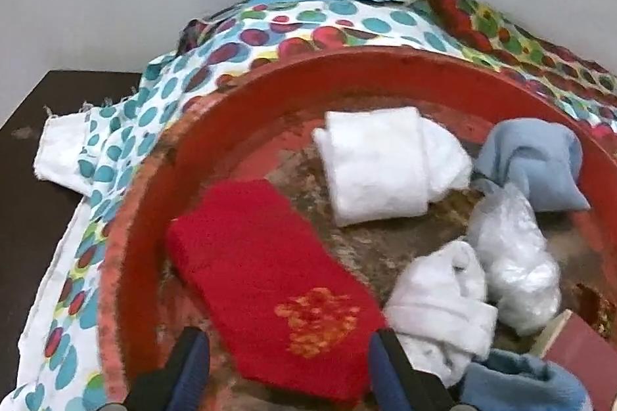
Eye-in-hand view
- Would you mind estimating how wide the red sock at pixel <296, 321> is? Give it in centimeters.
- around 5.3 cm
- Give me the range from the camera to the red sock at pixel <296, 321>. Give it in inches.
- around 5.5 in
